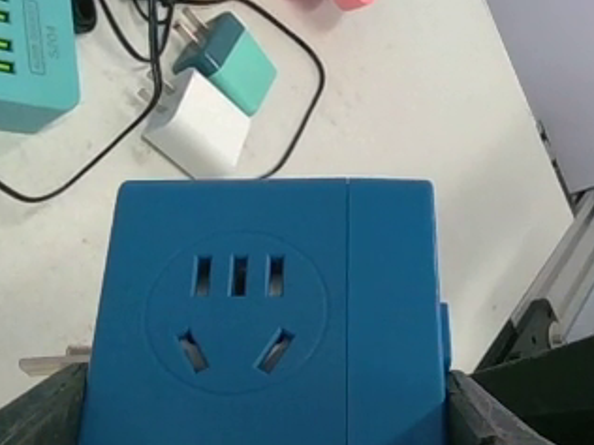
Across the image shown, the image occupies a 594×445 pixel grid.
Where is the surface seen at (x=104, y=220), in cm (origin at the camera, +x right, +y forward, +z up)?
(-9.1, 38.6, 0.0)

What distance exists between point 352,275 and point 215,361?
28mm

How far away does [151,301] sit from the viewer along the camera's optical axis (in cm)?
13.8

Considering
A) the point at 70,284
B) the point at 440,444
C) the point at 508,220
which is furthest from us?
the point at 508,220

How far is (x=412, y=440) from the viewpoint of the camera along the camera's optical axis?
123 millimetres

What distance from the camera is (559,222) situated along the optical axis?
0.760 metres

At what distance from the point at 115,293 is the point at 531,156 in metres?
0.656

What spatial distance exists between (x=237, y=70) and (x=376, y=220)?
1.013 ft

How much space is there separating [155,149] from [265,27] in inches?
5.21

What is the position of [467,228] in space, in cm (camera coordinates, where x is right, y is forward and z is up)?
(13.1, 63.2, -0.5)

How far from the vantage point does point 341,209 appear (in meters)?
0.147

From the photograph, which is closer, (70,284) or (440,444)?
(440,444)

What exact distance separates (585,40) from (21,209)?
0.599 metres

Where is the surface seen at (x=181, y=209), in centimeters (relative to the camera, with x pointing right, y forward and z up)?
(-2.1, 14.8, 0.2)

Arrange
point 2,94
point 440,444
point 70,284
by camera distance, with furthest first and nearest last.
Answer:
point 70,284, point 2,94, point 440,444

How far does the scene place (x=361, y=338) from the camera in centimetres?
13.2

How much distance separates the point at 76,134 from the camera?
1.267 ft

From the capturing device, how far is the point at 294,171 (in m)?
0.495

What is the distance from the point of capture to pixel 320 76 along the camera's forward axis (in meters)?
0.538

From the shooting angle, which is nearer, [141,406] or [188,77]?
[141,406]

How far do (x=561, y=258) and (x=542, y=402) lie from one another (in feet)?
1.862

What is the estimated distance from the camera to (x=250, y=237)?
14.4 centimetres
